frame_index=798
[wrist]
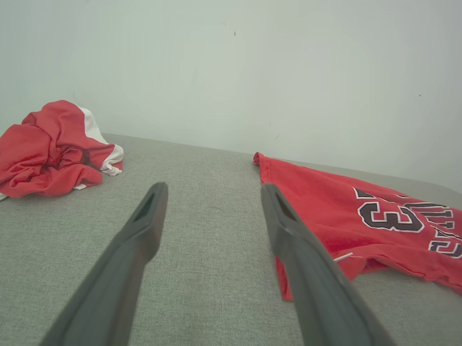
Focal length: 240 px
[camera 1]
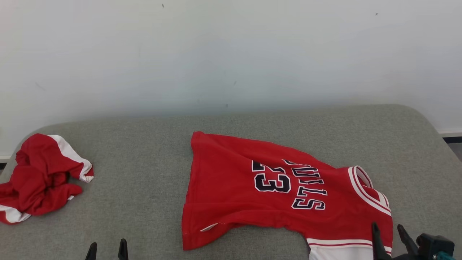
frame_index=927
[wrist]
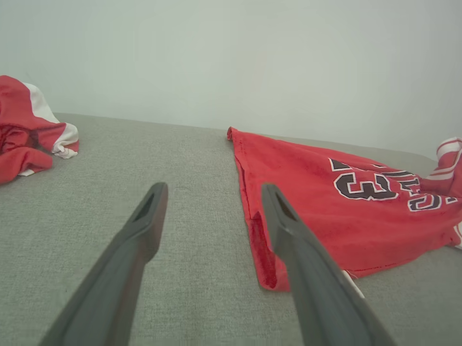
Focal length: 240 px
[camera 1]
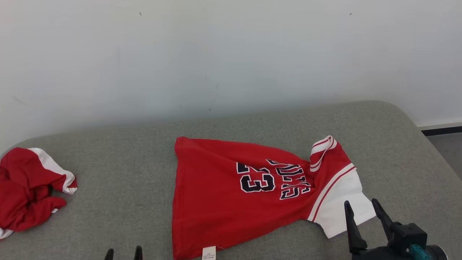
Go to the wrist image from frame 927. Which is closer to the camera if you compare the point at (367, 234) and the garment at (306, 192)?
point at (367, 234)
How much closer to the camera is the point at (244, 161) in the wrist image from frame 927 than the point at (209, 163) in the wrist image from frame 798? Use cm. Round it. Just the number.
7
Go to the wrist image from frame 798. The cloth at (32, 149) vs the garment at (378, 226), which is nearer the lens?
cloth
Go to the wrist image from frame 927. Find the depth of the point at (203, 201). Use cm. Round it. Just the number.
26
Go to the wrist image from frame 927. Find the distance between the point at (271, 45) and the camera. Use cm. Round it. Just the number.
61
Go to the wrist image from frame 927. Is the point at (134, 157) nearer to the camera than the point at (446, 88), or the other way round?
point at (134, 157)
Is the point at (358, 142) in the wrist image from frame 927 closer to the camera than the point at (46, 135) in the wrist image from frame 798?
No
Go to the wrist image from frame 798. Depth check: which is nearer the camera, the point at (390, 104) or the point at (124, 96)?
point at (124, 96)
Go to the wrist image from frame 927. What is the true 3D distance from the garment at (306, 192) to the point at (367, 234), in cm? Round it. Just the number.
8
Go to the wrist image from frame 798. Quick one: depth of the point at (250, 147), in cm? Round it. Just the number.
72
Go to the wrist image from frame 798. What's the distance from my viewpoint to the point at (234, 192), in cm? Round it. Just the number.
35
